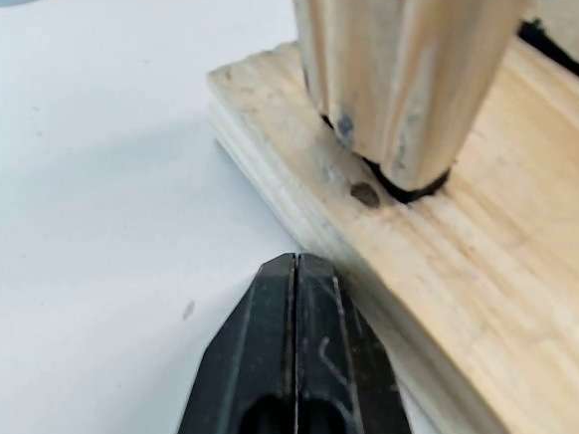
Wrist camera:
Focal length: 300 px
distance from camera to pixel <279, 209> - 0.105m
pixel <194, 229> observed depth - 0.106m
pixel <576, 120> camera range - 0.107m
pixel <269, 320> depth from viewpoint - 0.063m
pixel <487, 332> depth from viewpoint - 0.069m
